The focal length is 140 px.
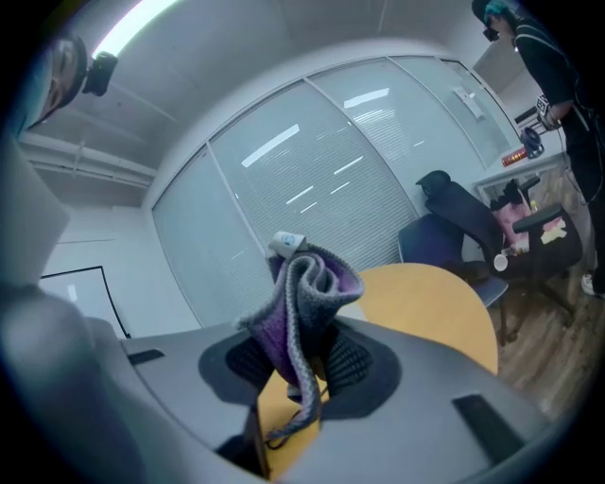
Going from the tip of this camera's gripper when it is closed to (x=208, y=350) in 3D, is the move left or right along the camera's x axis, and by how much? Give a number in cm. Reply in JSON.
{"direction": "left", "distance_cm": 4.0}

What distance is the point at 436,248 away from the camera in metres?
0.67

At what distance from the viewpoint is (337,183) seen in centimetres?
90.0

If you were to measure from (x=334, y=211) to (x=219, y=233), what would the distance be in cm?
88.5

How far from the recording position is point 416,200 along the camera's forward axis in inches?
32.46

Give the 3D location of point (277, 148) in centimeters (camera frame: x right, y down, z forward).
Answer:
(-19.7, -69.4, 94.4)

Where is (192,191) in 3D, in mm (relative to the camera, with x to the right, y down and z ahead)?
(-1012, -460, 1064)

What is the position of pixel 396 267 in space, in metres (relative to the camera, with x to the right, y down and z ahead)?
(0.428, 0.116, 0.589)

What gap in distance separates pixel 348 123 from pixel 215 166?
3.699 ft

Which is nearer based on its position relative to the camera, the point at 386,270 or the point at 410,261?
the point at 386,270

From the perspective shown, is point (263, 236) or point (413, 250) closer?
point (413, 250)

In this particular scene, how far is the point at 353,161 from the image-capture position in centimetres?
87.6

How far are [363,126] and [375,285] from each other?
1.09 meters

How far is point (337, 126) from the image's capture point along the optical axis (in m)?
0.87

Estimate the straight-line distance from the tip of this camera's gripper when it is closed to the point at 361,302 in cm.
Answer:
49.1

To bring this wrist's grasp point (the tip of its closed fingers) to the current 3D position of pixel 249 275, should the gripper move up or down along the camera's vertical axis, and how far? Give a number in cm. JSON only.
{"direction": "down", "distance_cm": 19.9}

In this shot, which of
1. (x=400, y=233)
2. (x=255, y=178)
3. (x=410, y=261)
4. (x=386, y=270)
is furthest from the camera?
(x=255, y=178)

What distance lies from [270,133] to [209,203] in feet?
2.47

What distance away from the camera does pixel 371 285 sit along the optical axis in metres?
0.57

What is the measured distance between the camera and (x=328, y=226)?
0.92 m

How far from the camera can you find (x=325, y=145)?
89.4cm

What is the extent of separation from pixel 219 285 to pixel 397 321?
1.22 metres

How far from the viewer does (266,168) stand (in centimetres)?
96.2

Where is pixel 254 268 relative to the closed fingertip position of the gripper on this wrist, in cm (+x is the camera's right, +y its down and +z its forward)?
(-35.5, 14.5, 90.5)

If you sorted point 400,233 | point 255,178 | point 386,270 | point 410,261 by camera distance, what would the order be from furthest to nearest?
point 255,178, point 400,233, point 410,261, point 386,270

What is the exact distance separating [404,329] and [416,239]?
68.1 cm

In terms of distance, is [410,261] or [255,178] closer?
[410,261]
